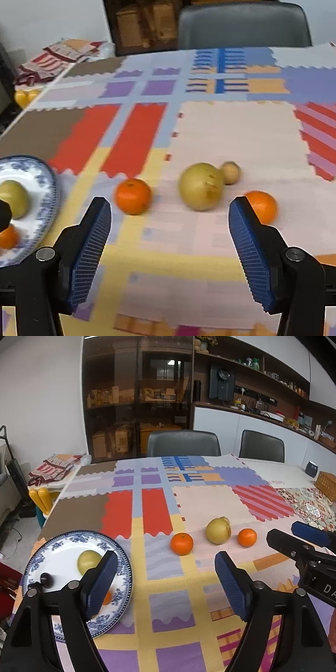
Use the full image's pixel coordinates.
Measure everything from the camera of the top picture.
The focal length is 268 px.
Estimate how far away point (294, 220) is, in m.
0.247
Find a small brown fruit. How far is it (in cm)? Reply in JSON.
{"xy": [229, 173], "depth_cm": 29.2}
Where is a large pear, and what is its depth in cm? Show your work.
Pixel: (203, 186)
Opposite edges: (201, 162), (201, 211)
Size in pixels = 211 - 162 = 49 px
Real size ≈ 5.0 cm
Distance = focal length · real size / size in pixels = 268 · 5.0 / 49 = 27.3 cm
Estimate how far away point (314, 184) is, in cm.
27.8
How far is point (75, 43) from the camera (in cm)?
157.0
